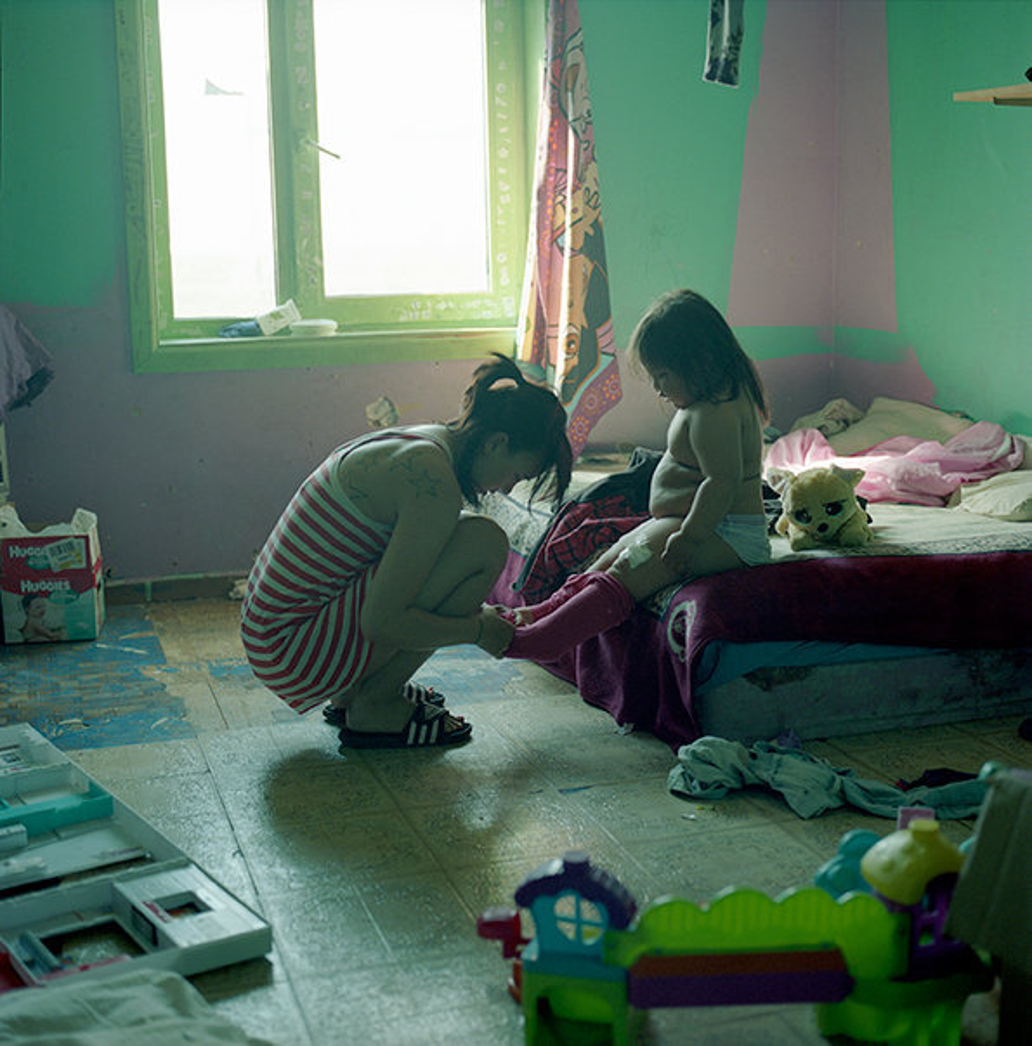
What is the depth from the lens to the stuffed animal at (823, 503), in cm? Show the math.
Opposite edges: (776, 521), (871, 521)
Physical span across the view ≈ 20.9 cm
Apparent span = 871 - 776 = 95 px
Focal length ≈ 1280 px
Depth = focal length * physical span / apparent span = 1280 * 20.9 / 95 = 281.6 cm
